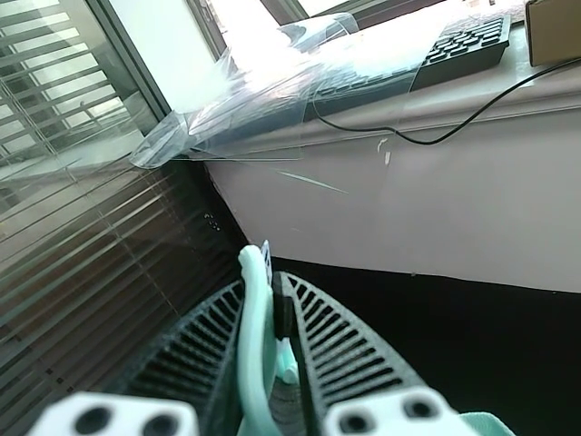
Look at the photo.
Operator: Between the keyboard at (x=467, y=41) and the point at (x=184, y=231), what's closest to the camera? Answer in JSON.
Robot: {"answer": "keyboard at (x=467, y=41)"}
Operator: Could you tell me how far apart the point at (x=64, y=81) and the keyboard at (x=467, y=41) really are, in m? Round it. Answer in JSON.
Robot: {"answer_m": 0.52}
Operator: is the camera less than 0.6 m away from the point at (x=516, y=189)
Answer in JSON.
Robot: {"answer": true}
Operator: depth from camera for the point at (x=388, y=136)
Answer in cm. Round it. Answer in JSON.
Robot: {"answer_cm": 47}
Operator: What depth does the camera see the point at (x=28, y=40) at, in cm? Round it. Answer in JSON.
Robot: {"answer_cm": 55}
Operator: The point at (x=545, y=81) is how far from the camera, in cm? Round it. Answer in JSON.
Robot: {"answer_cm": 34}
